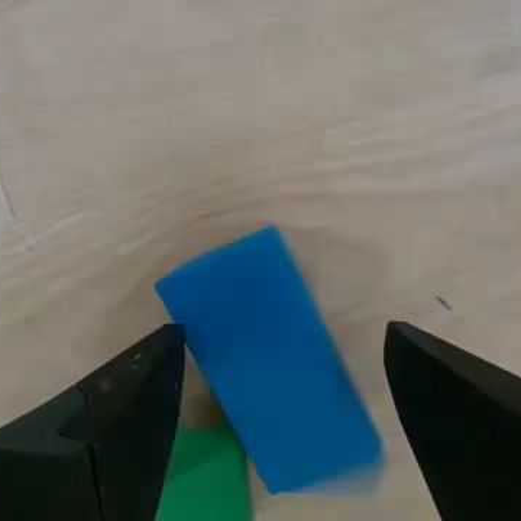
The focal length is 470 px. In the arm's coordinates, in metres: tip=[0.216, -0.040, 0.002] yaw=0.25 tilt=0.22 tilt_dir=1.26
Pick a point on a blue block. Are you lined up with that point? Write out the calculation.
Blue block: pixel (269, 359)
Where the gripper would land: (280, 346)
Offset right in the image ≈ -0.003 m
Offset up in the image ≈ 0.000 m
Image right, in the arm's axes = (cos(yaw), sin(yaw)) = (cos(0.25), sin(0.25)) = (0.969, 0.247)
Image up, in the arm's axes = (-sin(yaw), cos(yaw)) = (-0.247, 0.969)
Move = offset right × image right + offset up × image up = -0.003 × (0.969, 0.247) + 0.000 × (-0.247, 0.969) = (-0.003, -0.001) m
Goal = tip + move = (0.216, -0.040) + (-0.003, -0.001) = (0.213, -0.041) m
Distance to move = √((-0.003)² + (-0.001)²) = 0.003 m
Lined up (within 0.02 m)? 0.003 < 0.02, so yes
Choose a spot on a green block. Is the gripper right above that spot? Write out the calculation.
Green block: pixel (200, 471)
Where the gripper would land: (280, 346)
Offset right in the image ≈ -0.019 m
Offset up in the image ≈ -0.025 m
Image right, in the arm's axes = (cos(yaw), sin(yaw)) = (cos(0.25), sin(0.25)) = (0.969, 0.247)
Image up, in the arm's axes = (-sin(yaw), cos(yaw)) = (-0.247, 0.969)
Move = offset right × image right + offset up × image up = -0.019 × (0.969, 0.247) + (-0.025) × (-0.247, 0.969) = (-0.012, -0.029) m
Goal = tip + move = (0.216, -0.040) + (-0.012, -0.029) = (0.204, -0.069) m
Distance to move = √((-0.012)² + (-0.029)²) = 0.031 m
Lined up (within 0.02 m)? 0.031 ≥ 0.02, so no
